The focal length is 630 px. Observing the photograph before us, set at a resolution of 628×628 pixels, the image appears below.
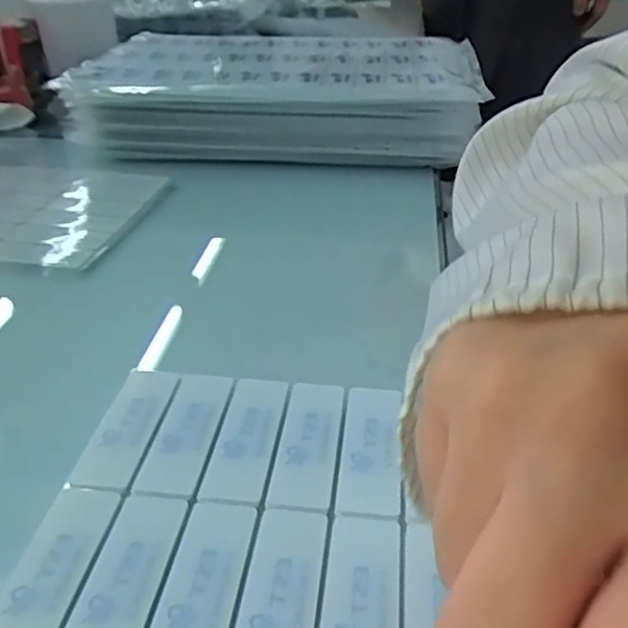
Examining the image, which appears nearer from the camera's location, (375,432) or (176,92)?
(375,432)

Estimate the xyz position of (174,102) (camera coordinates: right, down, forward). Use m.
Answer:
(-0.098, -0.148, 0.442)

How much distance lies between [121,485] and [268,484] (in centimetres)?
4.8

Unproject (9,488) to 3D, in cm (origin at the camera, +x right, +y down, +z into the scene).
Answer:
(-54.3, 31.2, 112.5)

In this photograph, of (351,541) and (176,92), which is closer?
(351,541)

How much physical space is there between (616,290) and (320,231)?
438mm

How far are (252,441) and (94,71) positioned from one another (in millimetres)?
351

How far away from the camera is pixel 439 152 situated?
439 millimetres

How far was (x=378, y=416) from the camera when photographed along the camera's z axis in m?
0.232

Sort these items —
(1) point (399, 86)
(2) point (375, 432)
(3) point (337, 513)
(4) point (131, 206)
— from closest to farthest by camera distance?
(3) point (337, 513)
(2) point (375, 432)
(1) point (399, 86)
(4) point (131, 206)

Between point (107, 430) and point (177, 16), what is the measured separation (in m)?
0.586

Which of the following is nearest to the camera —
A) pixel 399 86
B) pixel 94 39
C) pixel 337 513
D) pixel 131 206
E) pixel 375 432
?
pixel 337 513

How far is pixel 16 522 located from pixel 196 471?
1.103 m

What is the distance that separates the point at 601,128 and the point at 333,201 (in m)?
0.278

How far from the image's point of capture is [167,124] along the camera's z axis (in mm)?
451

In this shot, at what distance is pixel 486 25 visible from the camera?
38.34 inches

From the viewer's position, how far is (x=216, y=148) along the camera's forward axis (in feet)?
1.497

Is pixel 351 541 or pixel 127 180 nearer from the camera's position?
pixel 351 541

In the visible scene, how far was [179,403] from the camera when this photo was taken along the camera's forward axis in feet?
0.777

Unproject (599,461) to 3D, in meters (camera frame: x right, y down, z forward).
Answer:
(0.043, 0.022, 0.095)

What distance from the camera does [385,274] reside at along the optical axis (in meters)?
0.584

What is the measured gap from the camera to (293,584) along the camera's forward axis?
0.176 metres

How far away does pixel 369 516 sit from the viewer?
0.195 metres
